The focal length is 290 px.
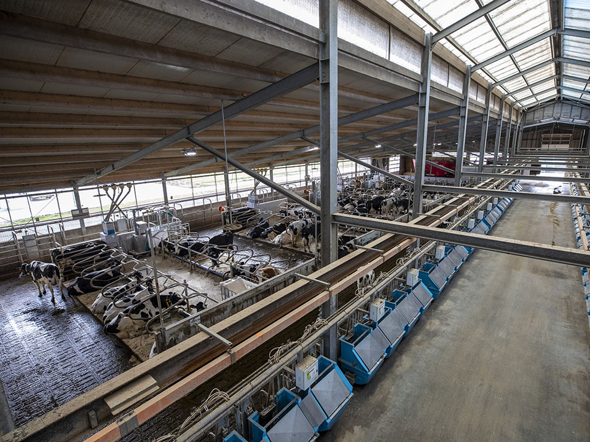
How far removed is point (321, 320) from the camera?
159 inches

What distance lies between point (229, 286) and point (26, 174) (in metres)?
6.85

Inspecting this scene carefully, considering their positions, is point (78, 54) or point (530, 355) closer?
point (78, 54)

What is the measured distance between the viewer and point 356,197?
1663 centimetres

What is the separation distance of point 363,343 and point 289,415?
5.95ft

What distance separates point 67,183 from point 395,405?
12288mm

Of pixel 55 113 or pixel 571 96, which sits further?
pixel 571 96

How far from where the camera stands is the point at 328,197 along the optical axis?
415 centimetres

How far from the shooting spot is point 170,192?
3346 centimetres

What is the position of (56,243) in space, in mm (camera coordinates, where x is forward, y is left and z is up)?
(9464, 7539, -707)

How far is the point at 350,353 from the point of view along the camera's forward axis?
4.63 metres

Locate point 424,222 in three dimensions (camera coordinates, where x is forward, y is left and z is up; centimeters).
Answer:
(589, -272, -3)

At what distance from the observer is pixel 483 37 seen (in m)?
7.22

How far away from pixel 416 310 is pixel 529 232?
9.55m

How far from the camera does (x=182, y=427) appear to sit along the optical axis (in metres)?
2.62

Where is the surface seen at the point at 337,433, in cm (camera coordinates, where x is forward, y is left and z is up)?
(394, -60, -292)

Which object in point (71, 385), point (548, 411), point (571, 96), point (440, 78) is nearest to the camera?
point (548, 411)

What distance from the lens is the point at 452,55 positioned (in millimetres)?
7580

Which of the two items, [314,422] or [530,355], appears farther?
[530,355]

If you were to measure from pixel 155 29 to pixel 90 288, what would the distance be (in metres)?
7.28

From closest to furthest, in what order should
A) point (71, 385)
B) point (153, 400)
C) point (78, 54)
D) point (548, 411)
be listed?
point (153, 400) < point (78, 54) < point (548, 411) < point (71, 385)

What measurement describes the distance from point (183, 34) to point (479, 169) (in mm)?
12600

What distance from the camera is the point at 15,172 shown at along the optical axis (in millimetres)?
7995
